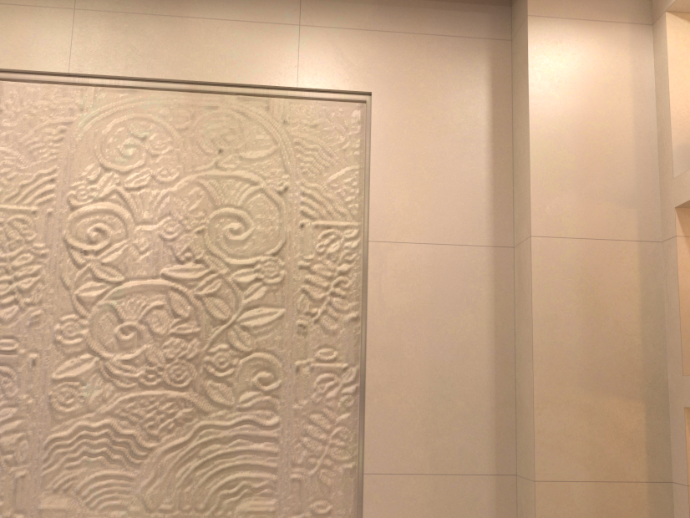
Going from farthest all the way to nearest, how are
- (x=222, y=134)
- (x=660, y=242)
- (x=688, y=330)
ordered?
1. (x=222, y=134)
2. (x=660, y=242)
3. (x=688, y=330)

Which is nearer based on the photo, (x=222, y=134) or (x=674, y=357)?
(x=674, y=357)

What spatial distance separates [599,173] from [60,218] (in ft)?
4.89

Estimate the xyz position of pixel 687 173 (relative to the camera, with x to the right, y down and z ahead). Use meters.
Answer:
(0.88, -0.22, 1.89)

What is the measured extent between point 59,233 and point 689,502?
5.89 feet

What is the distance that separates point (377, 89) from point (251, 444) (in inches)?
42.2

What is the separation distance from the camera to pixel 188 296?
6.76 feet

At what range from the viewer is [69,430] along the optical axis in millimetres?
1975

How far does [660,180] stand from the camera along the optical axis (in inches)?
79.9

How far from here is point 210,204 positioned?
2115 millimetres

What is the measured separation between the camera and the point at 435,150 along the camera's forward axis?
85.1 inches

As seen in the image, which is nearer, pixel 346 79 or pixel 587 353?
pixel 587 353

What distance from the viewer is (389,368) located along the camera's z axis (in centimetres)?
204

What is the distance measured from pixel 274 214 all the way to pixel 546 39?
0.92 meters

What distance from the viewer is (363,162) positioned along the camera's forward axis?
2.17 m

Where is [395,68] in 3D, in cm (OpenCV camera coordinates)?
(15, -56, 220)

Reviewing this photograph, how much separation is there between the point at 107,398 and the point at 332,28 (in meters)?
1.23

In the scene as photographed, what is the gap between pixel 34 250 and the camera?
206 cm

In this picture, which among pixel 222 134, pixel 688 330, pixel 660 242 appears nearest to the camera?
pixel 688 330

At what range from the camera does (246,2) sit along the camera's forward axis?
86.8 inches

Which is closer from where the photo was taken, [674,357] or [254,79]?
[674,357]

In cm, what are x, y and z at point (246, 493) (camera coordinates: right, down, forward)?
(-26, 63, 197)

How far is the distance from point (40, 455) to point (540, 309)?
137 cm
